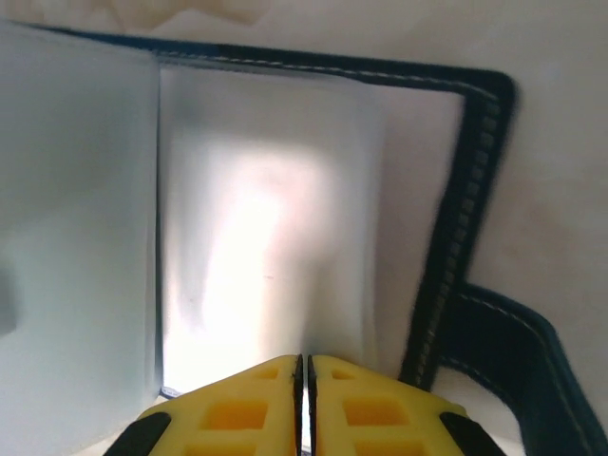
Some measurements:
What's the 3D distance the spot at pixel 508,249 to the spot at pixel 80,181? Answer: approx. 0.088 m
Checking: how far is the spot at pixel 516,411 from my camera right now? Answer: approx. 0.081 m
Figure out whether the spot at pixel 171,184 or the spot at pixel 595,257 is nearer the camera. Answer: the spot at pixel 595,257
